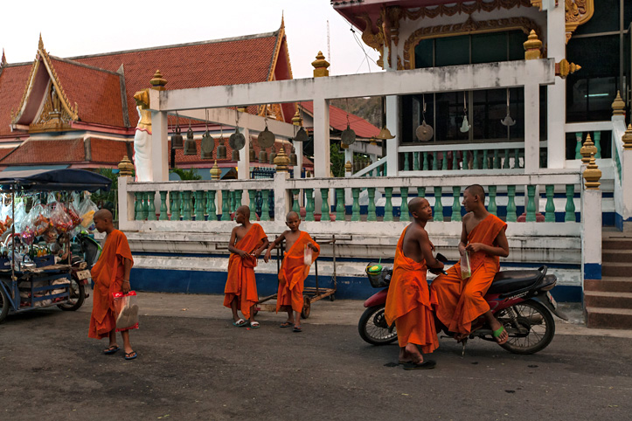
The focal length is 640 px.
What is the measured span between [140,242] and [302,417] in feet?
21.4

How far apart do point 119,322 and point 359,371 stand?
7.66 feet

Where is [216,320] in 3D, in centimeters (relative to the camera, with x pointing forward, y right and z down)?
(782, -122, 135)

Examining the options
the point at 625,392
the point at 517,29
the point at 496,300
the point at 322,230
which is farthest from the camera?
the point at 517,29

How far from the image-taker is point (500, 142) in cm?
1212

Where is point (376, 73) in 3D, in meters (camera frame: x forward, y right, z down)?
(8.87, 0.84, -1.90)

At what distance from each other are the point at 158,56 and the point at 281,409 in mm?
26619

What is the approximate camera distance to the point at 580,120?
1107cm

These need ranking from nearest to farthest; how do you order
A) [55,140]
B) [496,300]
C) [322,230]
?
[496,300]
[322,230]
[55,140]

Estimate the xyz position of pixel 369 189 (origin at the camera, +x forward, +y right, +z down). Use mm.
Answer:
(8797, 736, -284)

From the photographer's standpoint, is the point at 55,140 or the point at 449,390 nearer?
the point at 449,390

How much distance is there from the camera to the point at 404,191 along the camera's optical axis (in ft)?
28.2

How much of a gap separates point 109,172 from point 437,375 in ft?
59.2

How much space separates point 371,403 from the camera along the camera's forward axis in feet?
15.0

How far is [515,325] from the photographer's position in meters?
5.80

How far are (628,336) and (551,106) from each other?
5383 mm

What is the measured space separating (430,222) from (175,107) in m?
4.44

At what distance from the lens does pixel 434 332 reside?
5.53 m

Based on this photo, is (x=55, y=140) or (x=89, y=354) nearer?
(x=89, y=354)

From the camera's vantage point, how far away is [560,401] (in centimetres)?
455

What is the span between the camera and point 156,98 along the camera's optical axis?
10055 millimetres

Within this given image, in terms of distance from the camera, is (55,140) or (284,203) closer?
(284,203)

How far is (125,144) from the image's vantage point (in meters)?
26.2
